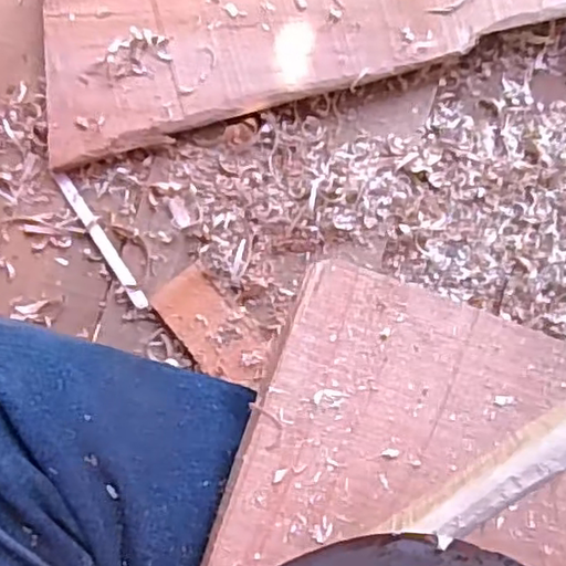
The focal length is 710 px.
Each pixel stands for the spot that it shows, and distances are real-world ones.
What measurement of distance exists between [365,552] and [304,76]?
0.36 metres

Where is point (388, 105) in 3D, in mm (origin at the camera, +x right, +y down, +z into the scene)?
(76, -127, 523)

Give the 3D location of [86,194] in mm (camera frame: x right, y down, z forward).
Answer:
(-138, -61, 501)

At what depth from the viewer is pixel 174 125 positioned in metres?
0.49

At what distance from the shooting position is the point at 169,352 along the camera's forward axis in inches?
19.43

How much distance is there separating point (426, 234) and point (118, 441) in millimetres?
295

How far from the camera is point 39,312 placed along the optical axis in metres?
0.49

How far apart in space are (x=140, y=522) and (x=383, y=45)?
353 mm

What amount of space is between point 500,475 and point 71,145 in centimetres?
37.8

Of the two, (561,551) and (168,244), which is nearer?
(561,551)

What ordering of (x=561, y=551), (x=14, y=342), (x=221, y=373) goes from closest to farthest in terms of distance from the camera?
1. (x=14, y=342)
2. (x=561, y=551)
3. (x=221, y=373)

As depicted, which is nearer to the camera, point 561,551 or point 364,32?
point 561,551

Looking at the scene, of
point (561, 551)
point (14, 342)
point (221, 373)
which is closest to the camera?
point (14, 342)

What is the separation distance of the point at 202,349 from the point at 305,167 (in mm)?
150

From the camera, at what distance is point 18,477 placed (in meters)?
0.26

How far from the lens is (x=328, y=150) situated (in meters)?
0.52

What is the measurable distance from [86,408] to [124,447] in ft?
0.07

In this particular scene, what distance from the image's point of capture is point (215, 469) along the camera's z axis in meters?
0.32

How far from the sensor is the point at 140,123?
489 millimetres

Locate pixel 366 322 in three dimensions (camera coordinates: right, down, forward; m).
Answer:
(0.039, 0.019, 0.334)

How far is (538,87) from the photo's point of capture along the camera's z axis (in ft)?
1.75

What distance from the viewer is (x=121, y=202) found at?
503 millimetres
